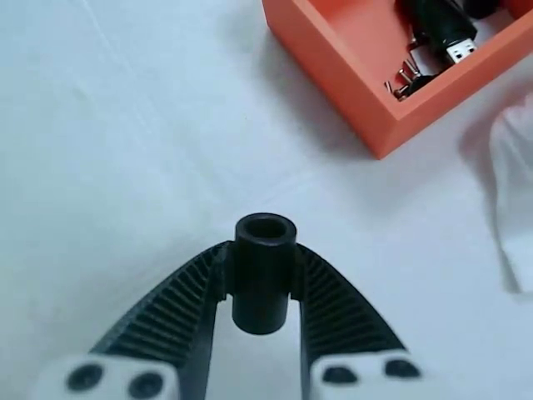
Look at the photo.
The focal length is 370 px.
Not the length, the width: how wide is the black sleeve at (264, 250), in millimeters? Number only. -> 21
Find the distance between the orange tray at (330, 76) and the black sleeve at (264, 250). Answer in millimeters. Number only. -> 100
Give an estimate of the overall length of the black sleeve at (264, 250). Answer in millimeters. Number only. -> 43
